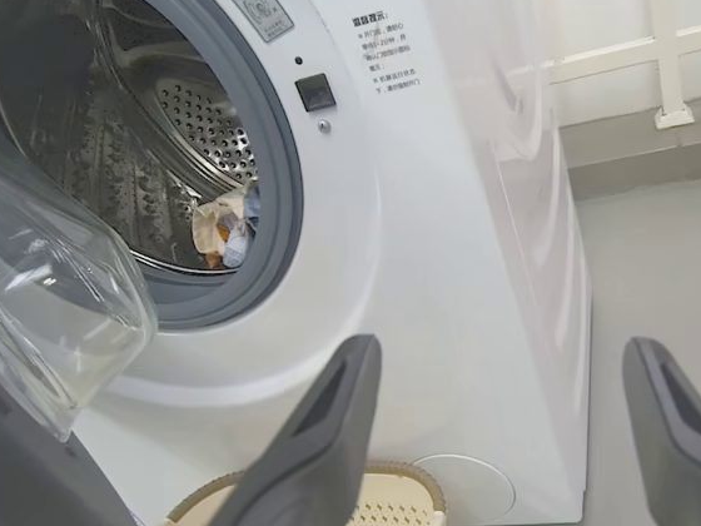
> What depth does the camera see pixel 344,226 at (meters)? Leave out the unit.
0.488
> Where along the depth axis is pixel 329,294, counting from the camera (meters)? Leave out the unit.
0.529
> Give the depth of pixel 485,388 relative to the camera. Measure in meters. Leave out the unit.
0.505
> dist pixel 318,256 to pixel 245,430 (meters)? Leave out the unit.
0.220
> What depth would a depth sensor at the camera report for pixel 228,153 (meters)? Leave out the unit.
0.950
